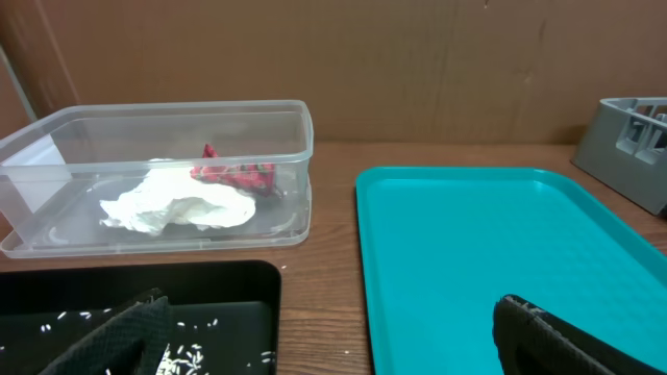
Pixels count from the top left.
Looking through the camera, the spot at (219, 241) is about 36.1 cm away.
The scene depth at the spot at (413, 108) is 58.7 cm.
Between the spot at (361, 55) and the spot at (71, 340), the lens is nearest to the spot at (71, 340).
The distance between the lens and the spot at (143, 141) is 47.2 cm.
